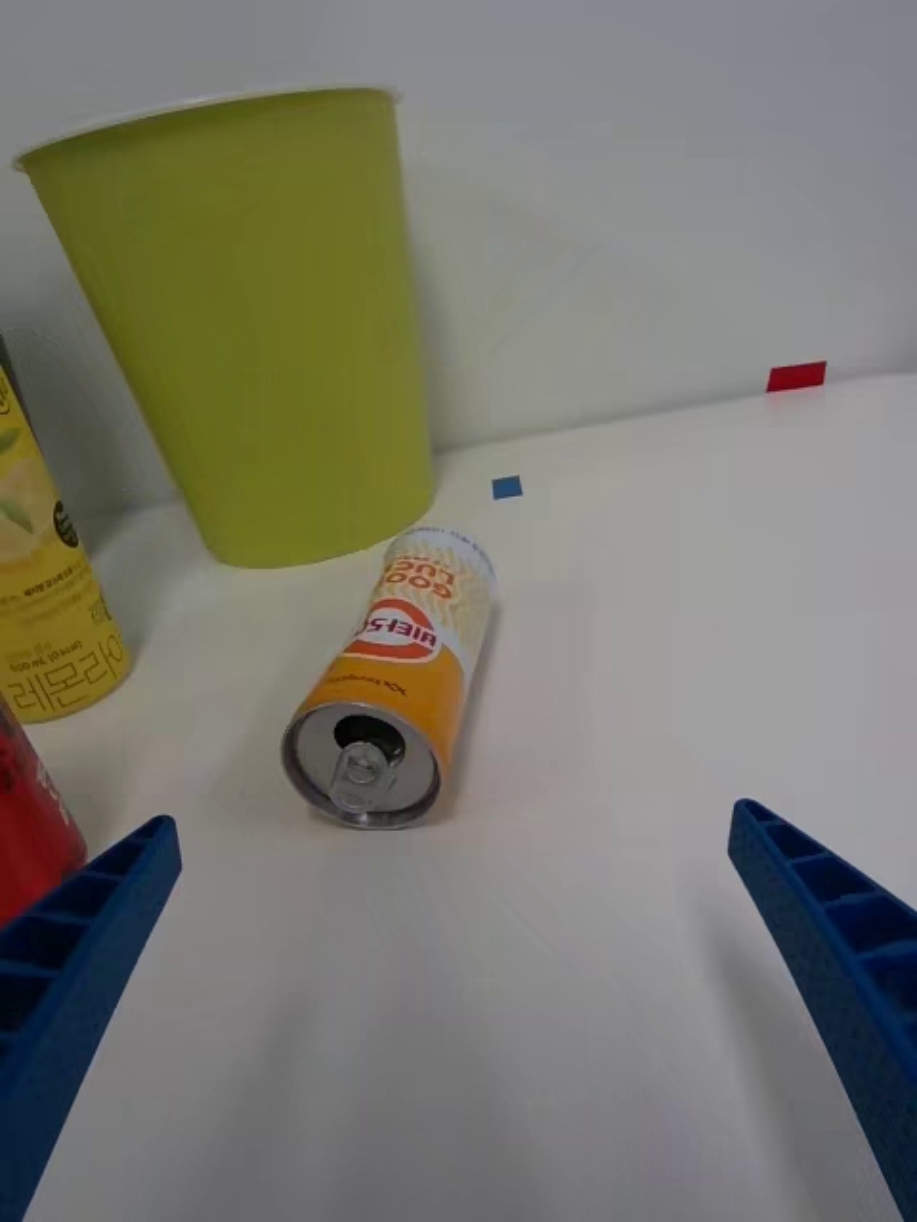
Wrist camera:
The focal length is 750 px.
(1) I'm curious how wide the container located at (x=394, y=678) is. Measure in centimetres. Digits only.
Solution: 4.6
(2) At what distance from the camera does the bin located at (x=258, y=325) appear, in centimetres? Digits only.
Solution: 37.5
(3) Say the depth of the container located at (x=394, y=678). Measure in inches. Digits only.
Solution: 9.1
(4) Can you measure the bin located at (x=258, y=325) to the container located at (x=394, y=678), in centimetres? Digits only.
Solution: 23.3
